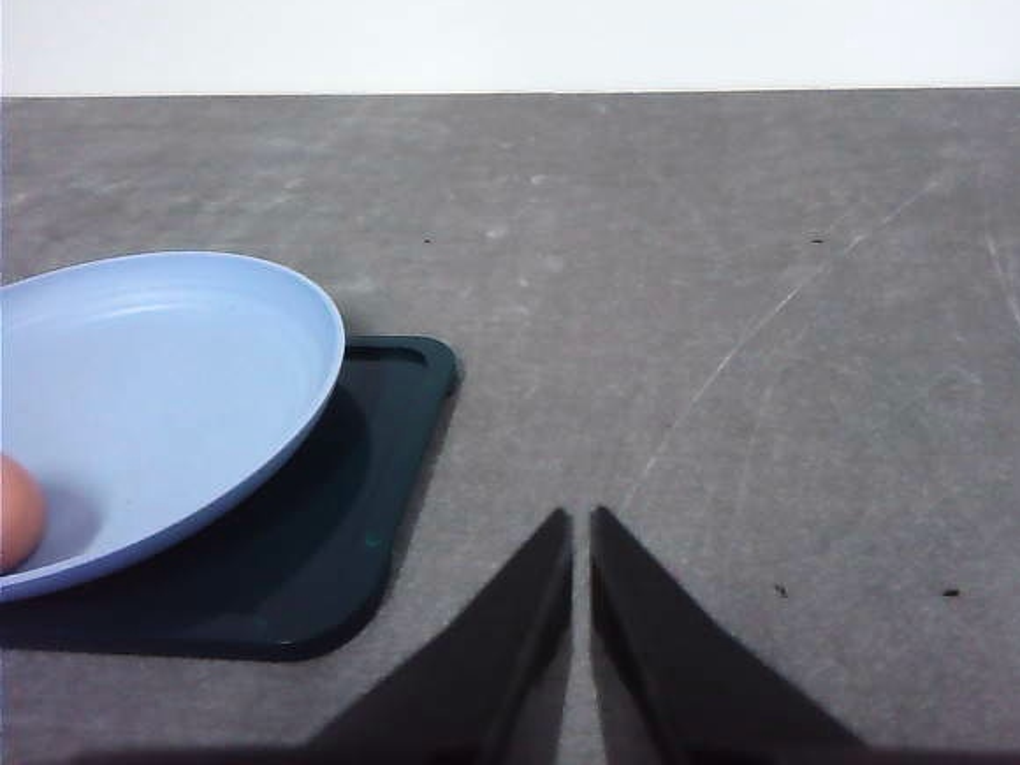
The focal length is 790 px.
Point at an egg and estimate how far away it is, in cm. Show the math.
Position in the image: (16, 514)
Endpoints: (22, 468), (22, 561)
Apparent size = 561 - 468 = 93 px
Physical size ~ 3.1 cm
Distance = focal length * physical size / apparent size = 790 * 3.1 / 93 = 26.3 cm
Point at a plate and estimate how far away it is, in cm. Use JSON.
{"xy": [160, 377], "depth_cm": 34.4}
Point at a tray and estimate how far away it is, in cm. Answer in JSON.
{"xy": [301, 590], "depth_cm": 25.2}
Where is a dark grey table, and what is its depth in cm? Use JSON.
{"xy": [792, 326], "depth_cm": 38.1}
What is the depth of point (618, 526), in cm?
11.4
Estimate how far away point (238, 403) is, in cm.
32.7
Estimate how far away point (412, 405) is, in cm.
32.9
